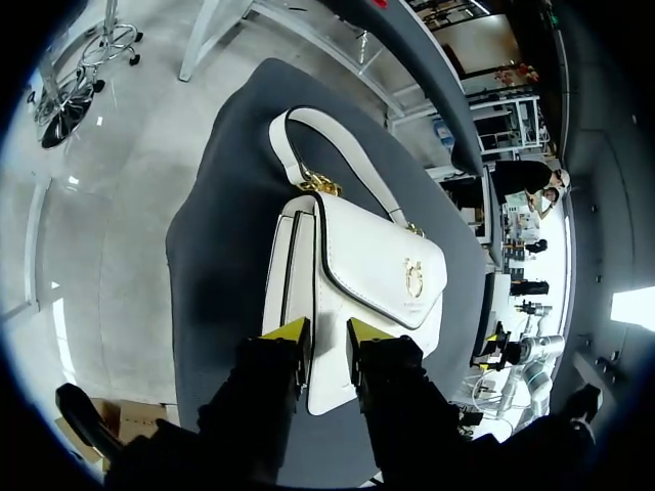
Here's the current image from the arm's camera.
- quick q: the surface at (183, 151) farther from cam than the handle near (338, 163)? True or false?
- true
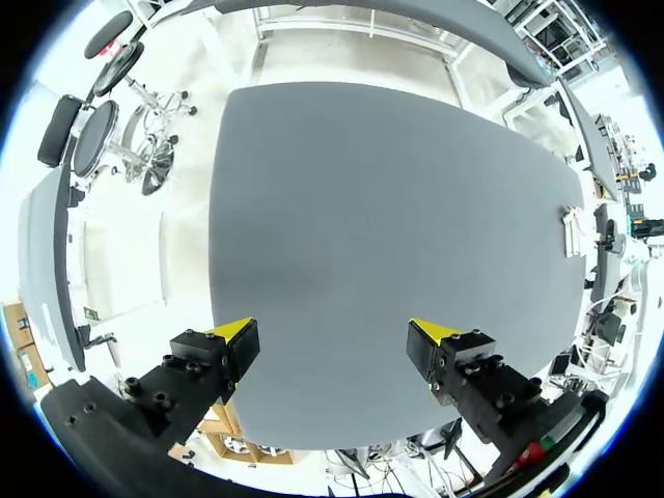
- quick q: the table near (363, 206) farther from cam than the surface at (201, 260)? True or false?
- false
